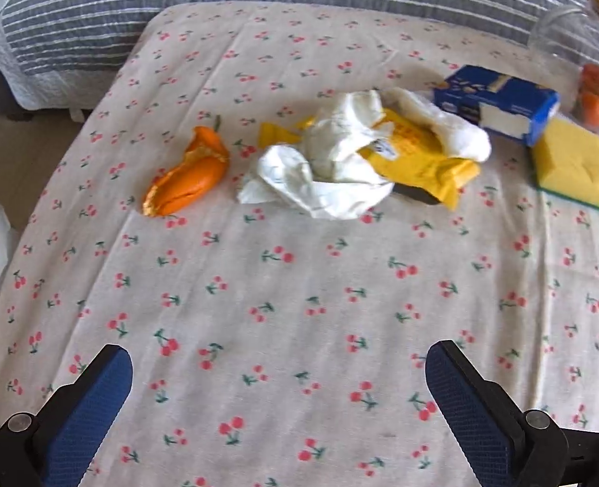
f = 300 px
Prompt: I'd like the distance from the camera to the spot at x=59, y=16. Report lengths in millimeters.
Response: approximately 388 millimeters

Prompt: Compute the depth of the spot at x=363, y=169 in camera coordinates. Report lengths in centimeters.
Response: approximately 18.9 centimeters

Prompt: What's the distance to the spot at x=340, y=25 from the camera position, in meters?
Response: approximately 0.311 meters

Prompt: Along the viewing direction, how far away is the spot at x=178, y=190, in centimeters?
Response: approximately 22.0 centimeters

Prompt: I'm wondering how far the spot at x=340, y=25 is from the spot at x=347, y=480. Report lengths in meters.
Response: approximately 0.391 meters

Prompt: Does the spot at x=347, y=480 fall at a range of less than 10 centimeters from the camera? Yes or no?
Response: no

